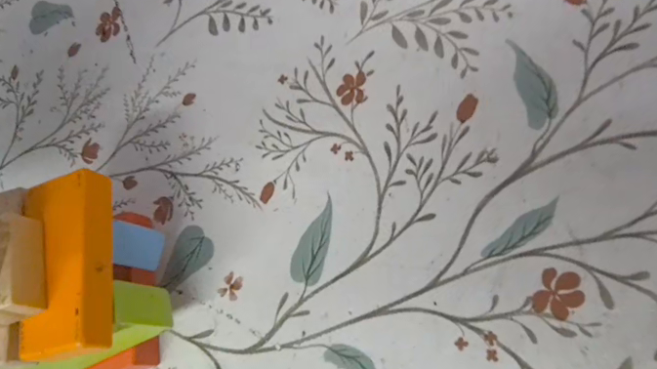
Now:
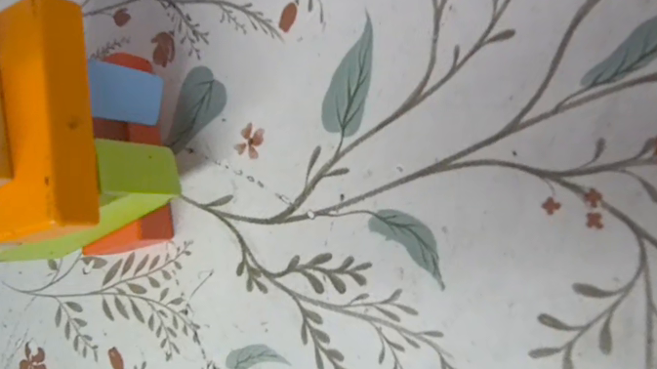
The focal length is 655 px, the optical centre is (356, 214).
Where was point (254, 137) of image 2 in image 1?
[234, 283]
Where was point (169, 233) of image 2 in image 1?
[156, 361]
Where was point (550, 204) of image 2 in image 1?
[460, 342]
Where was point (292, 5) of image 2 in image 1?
[271, 184]
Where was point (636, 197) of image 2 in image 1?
[520, 339]
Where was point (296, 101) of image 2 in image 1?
[270, 256]
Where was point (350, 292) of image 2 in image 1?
out of view
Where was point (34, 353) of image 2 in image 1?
out of view
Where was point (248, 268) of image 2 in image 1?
out of view
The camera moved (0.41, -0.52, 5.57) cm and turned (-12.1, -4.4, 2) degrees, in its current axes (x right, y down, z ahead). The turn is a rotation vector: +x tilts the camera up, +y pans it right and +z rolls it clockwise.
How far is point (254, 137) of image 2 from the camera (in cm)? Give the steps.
Same point in image 1: (234, 283)
Lens distortion: small
Corrected for the turn = (234, 283) rotated by (12.1, 4.4, -2) degrees = (286, 147)
Shift in x = 286 - 254 = 32 px
Pixels from centre = 286 - 356 = -70 px
Depth = (focal length * move right - pixels from centre * move ahead) / shift = (655 * 0.41 - (-70) * 5.57) / 32 = (268.55 - (-389.9)) / 32 = 658.45 / 32 = 20.6 cm
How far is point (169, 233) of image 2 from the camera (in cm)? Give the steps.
Same point in image 1: (156, 361)
Lens distortion: small, but non-square pixels can throw off triangulation
Depth by eye: about 22.1 cm
